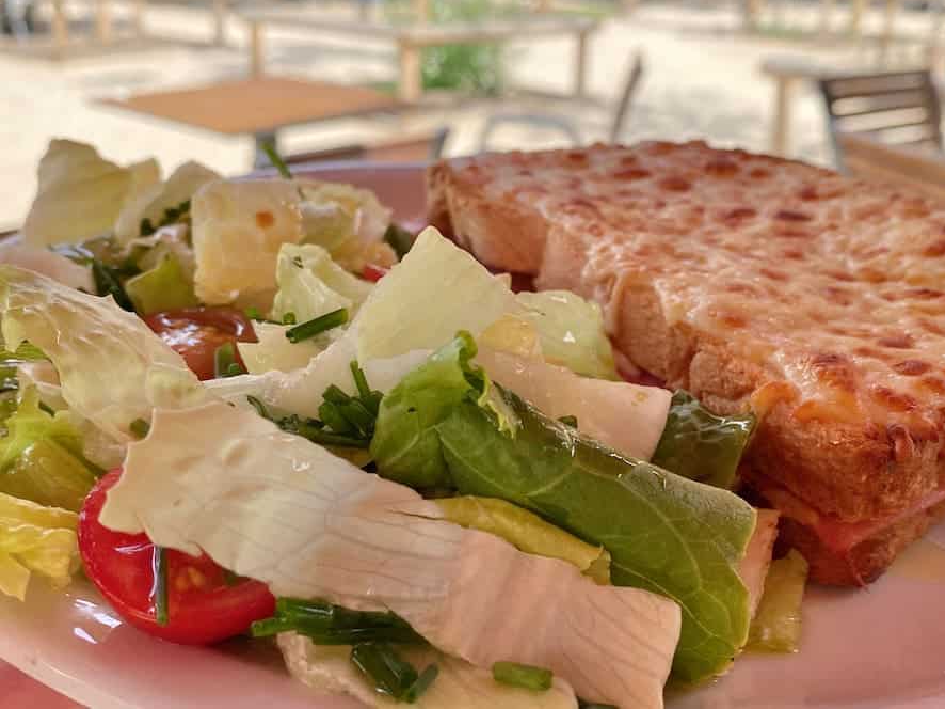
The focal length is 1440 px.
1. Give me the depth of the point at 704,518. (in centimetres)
~22.7 centimeters
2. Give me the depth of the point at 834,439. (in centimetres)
~24.8 centimeters
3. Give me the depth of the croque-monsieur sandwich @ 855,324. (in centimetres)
~28.4 centimeters
